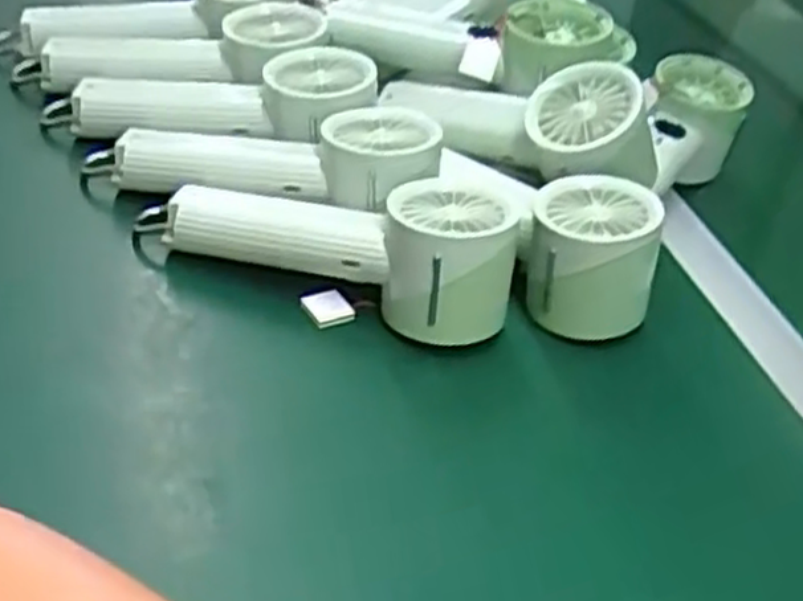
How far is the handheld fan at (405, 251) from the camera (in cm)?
49.1
